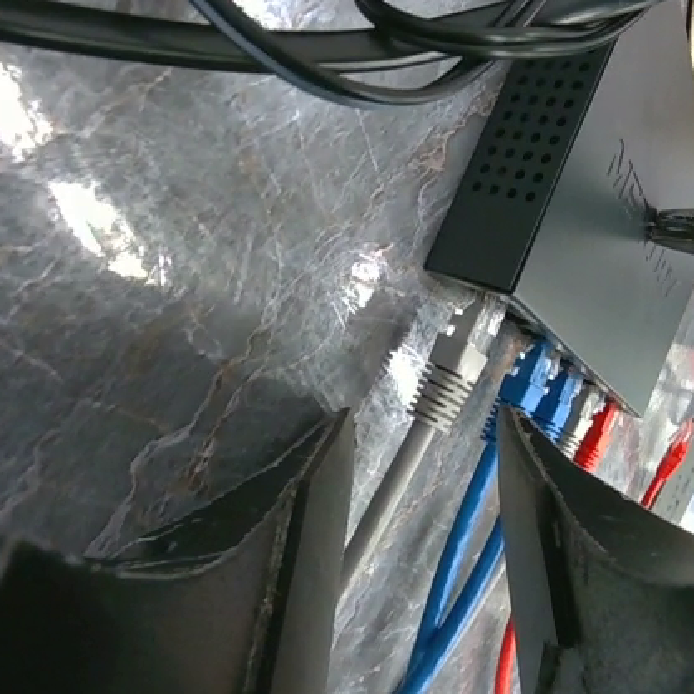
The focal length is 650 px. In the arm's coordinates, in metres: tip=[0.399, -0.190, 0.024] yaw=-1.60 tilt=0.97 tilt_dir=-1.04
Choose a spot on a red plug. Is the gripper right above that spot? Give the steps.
Red plug: at (595, 442)
Spot straight below the gripper: (368, 399)
Error right in the image ~ 0.120 m
Error up in the image ~ -0.070 m
Image right, in the arm's axes = (cos(yaw), sin(yaw)) = (cos(-1.60), sin(-1.60)) = (-0.029, -1.000)
Image up, in the arm's axes = (-sin(yaw), cos(yaw)) = (1.000, -0.029)
Move = error right * image right + error up * image up = 0.120 * (-0.029, -1.000) + (-0.070) * (1.000, -0.029) = (-0.073, -0.118) m
New position = tip + move = (0.399, -0.190) + (-0.073, -0.118) = (0.326, -0.308) m
Distance to move = sqrt((-0.073)**2 + (-0.118)**2) = 0.139 m
Lined up (within 0.02 m)? 0.139 >= 0.02, so no
